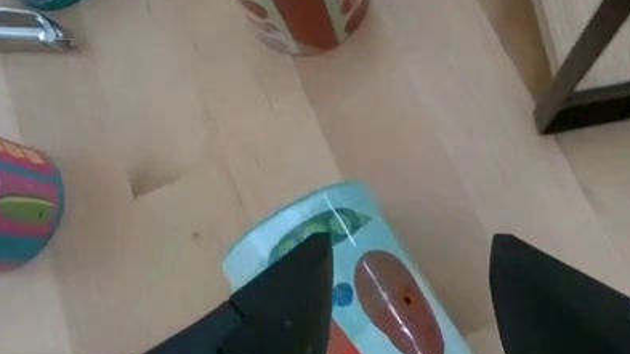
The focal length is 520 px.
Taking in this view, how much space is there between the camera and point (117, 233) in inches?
9.95

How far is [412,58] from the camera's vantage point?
9.48 inches

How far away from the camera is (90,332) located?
24.5 cm

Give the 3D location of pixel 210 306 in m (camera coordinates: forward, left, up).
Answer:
(0.236, 0.045, -0.057)

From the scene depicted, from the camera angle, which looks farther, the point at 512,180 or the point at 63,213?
the point at 63,213

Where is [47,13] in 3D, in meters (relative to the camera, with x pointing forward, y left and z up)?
(0.288, 0.140, 0.087)

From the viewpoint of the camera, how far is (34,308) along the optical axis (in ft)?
0.831

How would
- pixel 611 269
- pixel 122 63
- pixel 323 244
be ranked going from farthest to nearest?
pixel 122 63
pixel 611 269
pixel 323 244

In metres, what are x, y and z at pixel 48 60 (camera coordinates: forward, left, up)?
(0.282, 0.136, 0.061)

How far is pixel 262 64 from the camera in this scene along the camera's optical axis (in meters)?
0.256

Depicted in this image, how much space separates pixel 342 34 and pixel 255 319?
19.7cm

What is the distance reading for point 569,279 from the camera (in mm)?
76

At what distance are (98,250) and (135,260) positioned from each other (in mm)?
19

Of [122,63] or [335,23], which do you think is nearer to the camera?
[335,23]

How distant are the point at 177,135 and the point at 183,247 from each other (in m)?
0.054

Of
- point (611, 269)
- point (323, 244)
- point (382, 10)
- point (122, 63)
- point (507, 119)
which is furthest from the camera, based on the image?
point (122, 63)

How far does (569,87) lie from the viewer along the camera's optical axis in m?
0.168

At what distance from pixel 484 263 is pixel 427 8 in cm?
12.3

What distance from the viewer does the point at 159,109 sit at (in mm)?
262

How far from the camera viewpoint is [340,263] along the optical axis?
168mm

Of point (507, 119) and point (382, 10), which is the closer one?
point (507, 119)

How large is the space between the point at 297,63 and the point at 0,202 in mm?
139

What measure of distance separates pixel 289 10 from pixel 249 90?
0.179 ft
